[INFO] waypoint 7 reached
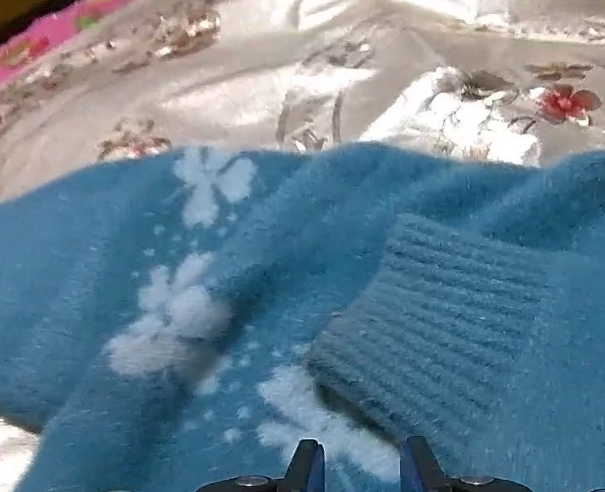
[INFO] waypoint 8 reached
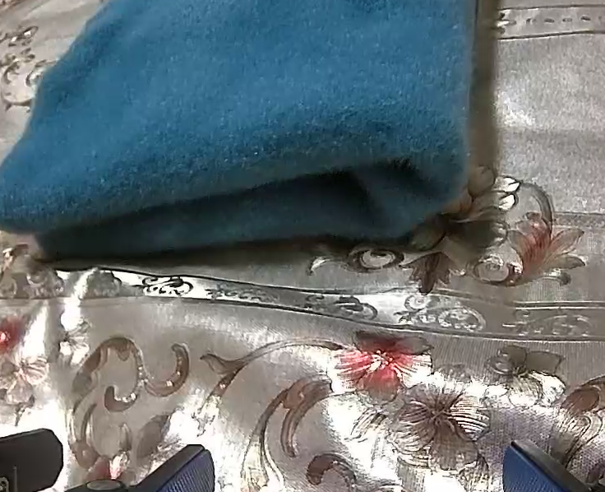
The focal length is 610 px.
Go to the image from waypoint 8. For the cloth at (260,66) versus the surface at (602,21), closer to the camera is the cloth at (260,66).
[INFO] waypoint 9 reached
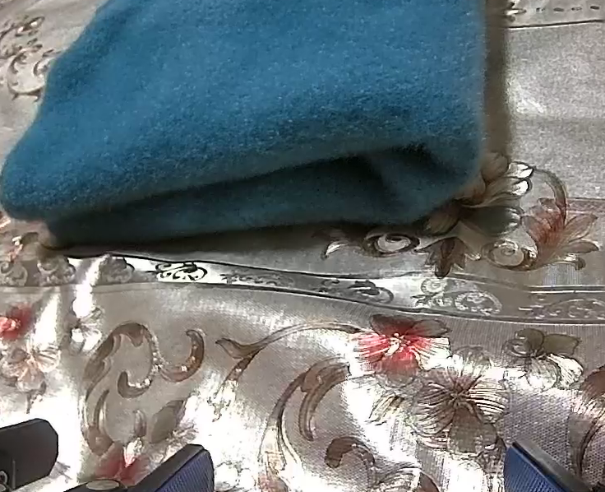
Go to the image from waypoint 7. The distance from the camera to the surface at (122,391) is 20 centimeters.
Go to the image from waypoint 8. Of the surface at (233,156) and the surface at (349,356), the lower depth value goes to the surface at (349,356).
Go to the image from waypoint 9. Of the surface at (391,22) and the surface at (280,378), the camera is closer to the surface at (280,378).
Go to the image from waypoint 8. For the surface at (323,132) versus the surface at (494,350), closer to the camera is the surface at (494,350).
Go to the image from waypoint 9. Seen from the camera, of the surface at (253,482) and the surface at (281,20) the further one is the surface at (281,20).
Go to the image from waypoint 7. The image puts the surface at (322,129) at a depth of 33 centimeters.
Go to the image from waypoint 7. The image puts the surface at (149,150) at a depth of 33 centimeters.
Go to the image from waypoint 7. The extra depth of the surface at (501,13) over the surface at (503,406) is 23 centimeters.
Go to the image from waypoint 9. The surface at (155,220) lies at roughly 25 centimeters from the camera.
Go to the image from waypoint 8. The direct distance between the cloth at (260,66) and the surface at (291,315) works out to 10 centimeters.
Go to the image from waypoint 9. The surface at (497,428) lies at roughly 15 centimeters from the camera.
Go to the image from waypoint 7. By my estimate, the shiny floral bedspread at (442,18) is 41 centimeters from the camera.
